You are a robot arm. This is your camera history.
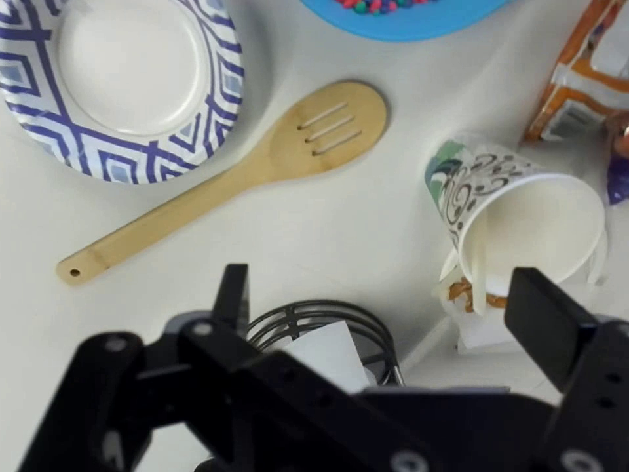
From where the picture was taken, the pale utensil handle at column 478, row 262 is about 31.2 cm away.
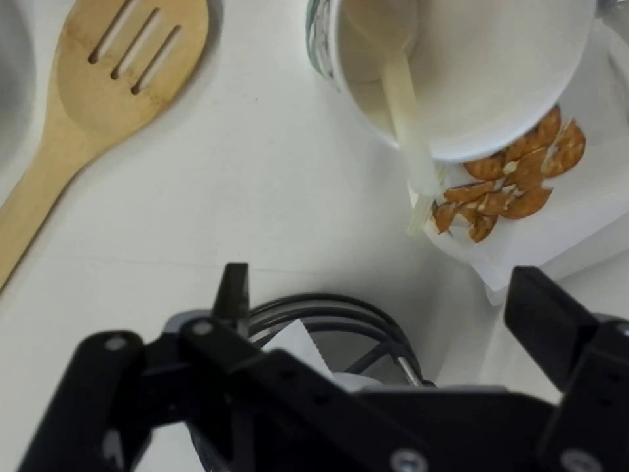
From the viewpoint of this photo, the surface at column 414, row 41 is 25.2 cm away.
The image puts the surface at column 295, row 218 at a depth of 28.7 cm.
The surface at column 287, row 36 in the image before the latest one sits 32.3 cm from the camera.
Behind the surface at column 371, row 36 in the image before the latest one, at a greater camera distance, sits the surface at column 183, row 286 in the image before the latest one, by 15.2 cm.
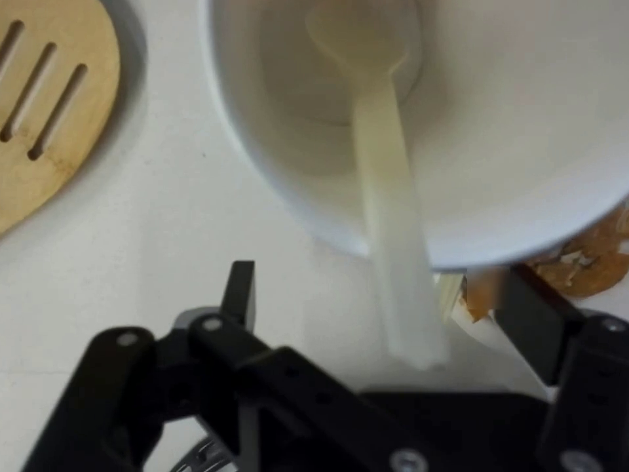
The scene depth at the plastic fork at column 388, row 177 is 9.9 cm.
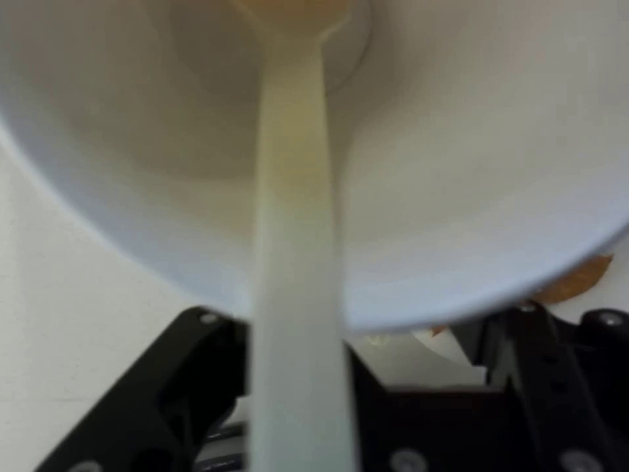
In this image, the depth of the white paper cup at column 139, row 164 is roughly 5.9 cm.
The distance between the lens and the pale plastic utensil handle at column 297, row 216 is 6.2 cm.
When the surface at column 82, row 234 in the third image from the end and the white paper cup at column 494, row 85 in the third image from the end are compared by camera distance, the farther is the surface at column 82, row 234 in the third image from the end.
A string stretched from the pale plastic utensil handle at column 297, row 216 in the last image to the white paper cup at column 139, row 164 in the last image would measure 2.1 cm.
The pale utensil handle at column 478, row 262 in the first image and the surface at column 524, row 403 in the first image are 22.9 cm apart.
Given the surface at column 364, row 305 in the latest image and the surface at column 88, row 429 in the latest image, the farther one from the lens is the surface at column 88, row 429 in the latest image.
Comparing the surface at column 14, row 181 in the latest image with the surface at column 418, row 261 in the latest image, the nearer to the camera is the surface at column 418, row 261 in the latest image.
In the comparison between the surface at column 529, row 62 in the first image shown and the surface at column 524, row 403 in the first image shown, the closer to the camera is the surface at column 524, row 403 in the first image shown.
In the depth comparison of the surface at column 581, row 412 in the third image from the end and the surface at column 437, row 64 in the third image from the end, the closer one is the surface at column 581, row 412 in the third image from the end.
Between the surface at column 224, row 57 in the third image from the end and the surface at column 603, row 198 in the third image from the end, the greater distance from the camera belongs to the surface at column 603, row 198 in the third image from the end.
